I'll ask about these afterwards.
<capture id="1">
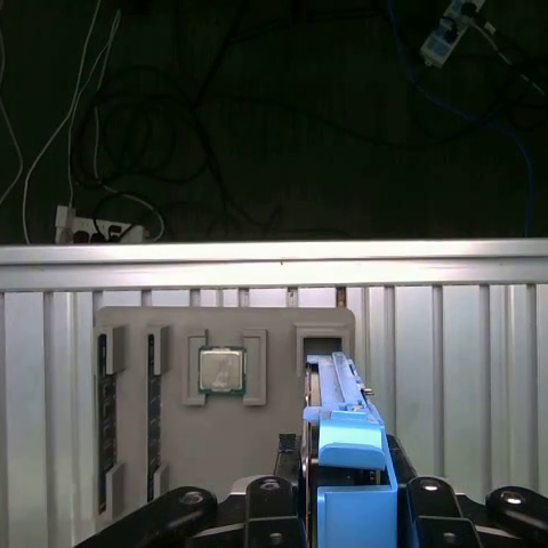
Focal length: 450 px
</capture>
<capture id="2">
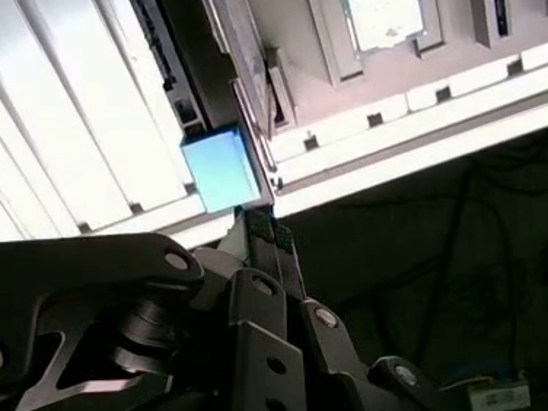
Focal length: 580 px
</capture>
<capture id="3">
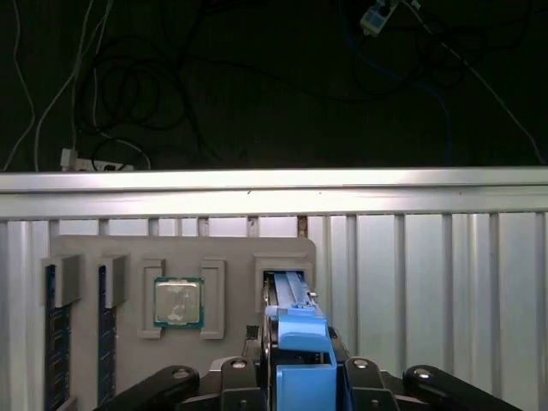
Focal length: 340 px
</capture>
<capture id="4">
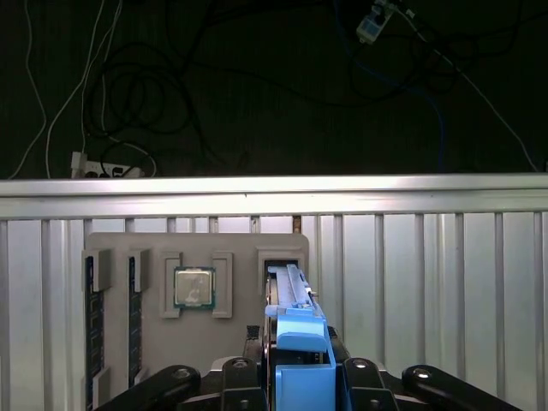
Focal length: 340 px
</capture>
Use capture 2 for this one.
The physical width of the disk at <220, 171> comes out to 0.020m.
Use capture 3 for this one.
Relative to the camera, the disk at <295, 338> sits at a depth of 0.118m.
